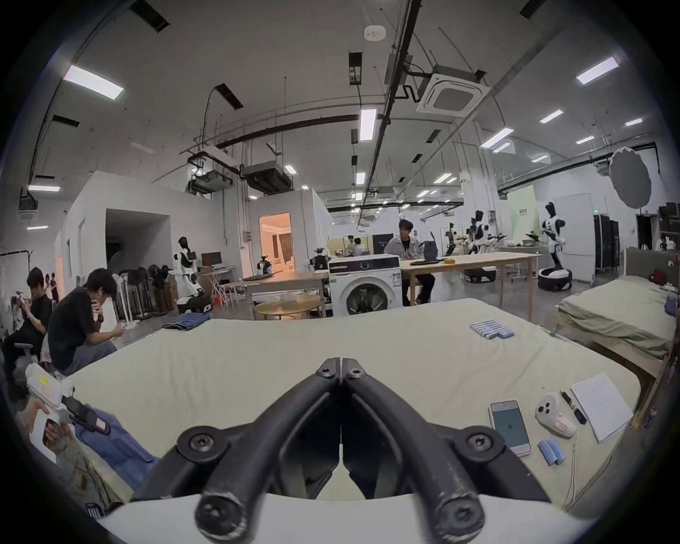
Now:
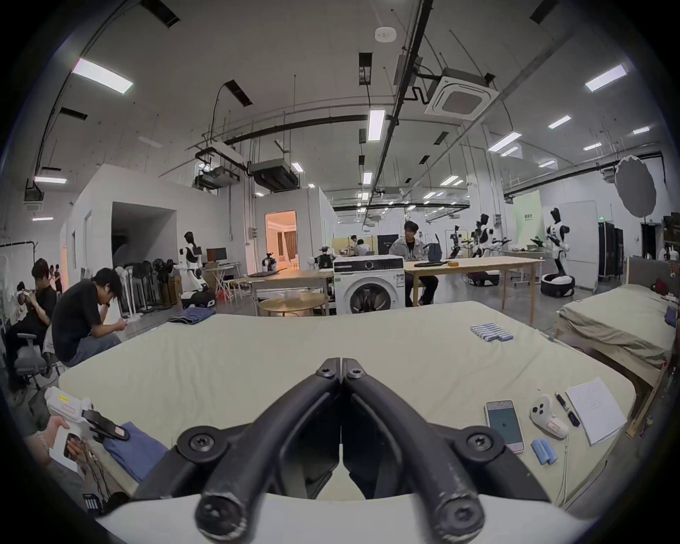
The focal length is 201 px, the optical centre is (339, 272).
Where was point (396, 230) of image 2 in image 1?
[391, 229]
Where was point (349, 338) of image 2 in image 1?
[346, 339]
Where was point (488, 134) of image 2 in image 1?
[480, 130]
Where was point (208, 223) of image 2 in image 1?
[202, 227]
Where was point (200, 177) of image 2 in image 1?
[193, 181]
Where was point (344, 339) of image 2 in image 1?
[341, 341]
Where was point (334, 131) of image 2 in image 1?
[326, 132]
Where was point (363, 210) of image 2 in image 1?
[358, 211]
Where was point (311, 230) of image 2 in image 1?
[306, 232]
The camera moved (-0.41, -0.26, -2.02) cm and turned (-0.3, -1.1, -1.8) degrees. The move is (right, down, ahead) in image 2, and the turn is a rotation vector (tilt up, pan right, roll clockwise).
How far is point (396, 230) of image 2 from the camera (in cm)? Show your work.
In image 1: (391, 229)
Lens distortion: small
With the camera's turn undone = (391, 229) rotated by (0.3, 1.1, 1.8) degrees = (397, 229)
Shift in x = 397 - 396 = 1 px, too small to triangulate
Estimated depth ≈ 851.0 cm
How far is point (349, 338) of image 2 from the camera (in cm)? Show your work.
In image 1: (346, 339)
Lens distortion: small
With the camera's turn undone = (346, 339) rotated by (0.3, 1.1, 1.8) degrees = (348, 338)
Shift in x = 348 - 349 = -1 px, too small to triangulate
Estimated depth ≈ 83.9 cm
